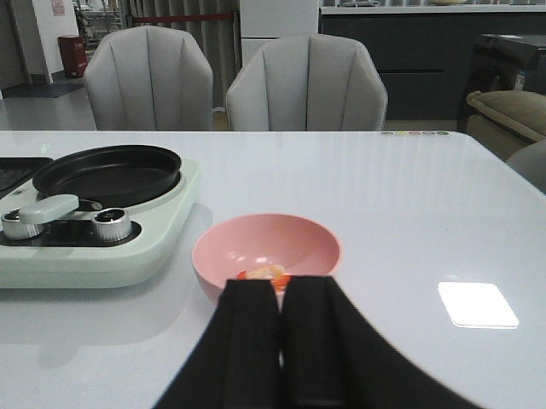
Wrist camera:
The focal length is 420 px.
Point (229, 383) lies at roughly 3 in from the camera.
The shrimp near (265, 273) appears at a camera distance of 16 in.
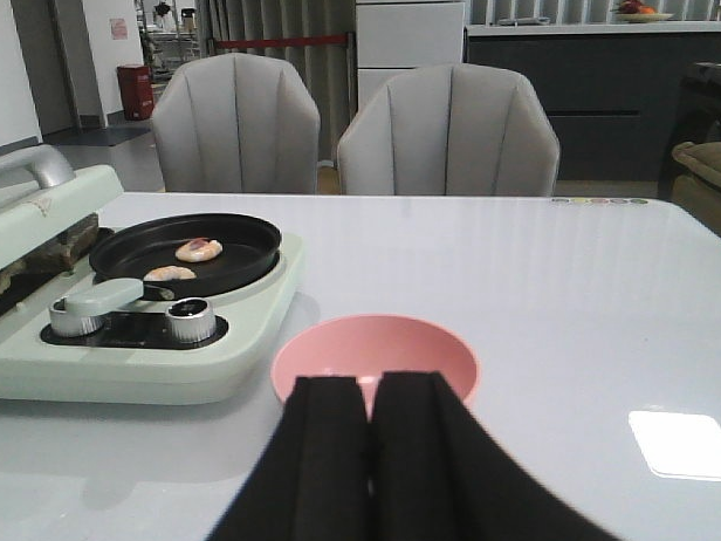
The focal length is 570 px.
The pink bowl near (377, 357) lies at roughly 17 in from the camera.
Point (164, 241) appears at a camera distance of 23 in.
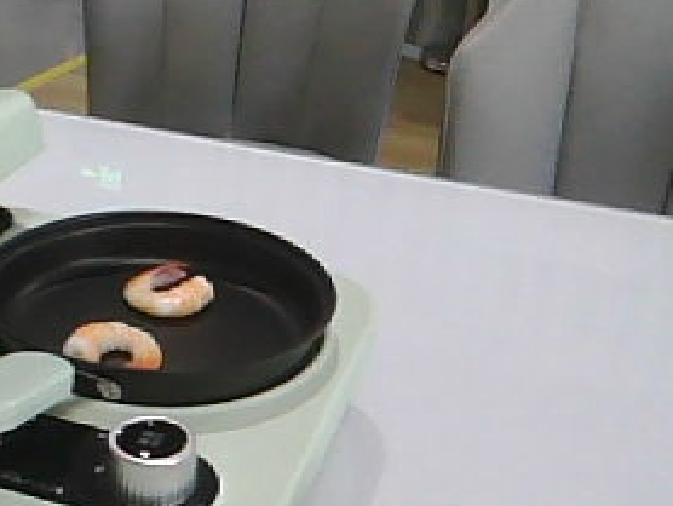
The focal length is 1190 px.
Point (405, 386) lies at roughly 25 in from the camera.
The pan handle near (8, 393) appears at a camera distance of 16 in.
